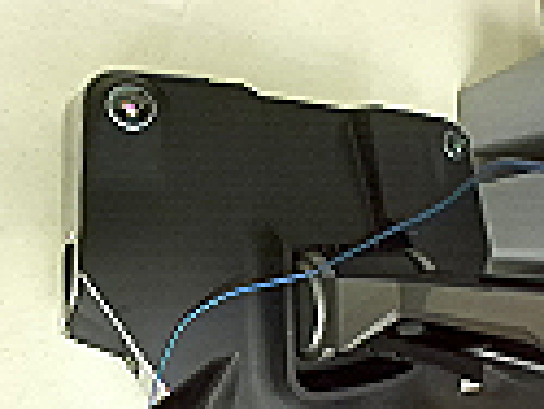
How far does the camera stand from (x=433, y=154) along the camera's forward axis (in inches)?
26.53

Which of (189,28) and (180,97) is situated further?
(189,28)

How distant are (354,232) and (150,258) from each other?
307 mm

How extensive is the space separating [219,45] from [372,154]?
437 mm

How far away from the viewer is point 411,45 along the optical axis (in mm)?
1075

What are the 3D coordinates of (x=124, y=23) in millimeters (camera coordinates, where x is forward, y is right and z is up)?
(768, -281, 345)

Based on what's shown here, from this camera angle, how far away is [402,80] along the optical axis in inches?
41.32

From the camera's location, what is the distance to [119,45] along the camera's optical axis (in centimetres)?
76.0

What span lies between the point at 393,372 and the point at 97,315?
0.370 metres

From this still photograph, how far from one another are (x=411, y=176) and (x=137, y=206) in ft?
1.405

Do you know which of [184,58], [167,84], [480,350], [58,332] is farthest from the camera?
[184,58]

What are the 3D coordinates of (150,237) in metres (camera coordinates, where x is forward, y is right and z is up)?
(0.459, -0.139, -0.037)

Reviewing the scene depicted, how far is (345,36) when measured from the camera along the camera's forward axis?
987 mm

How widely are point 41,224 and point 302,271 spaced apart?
18.95 inches

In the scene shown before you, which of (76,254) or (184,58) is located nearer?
(76,254)

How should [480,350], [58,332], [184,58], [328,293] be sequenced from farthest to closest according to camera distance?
[184,58]
[58,332]
[328,293]
[480,350]

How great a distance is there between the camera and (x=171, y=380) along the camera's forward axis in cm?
42.8

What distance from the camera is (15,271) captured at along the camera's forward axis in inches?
25.91

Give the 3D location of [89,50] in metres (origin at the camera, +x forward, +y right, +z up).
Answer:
(0.737, -0.332, 0.282)

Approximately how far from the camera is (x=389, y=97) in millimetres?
1027

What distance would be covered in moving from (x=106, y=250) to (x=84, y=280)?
3.8 cm

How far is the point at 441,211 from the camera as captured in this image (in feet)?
2.129

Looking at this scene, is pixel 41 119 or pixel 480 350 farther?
pixel 41 119
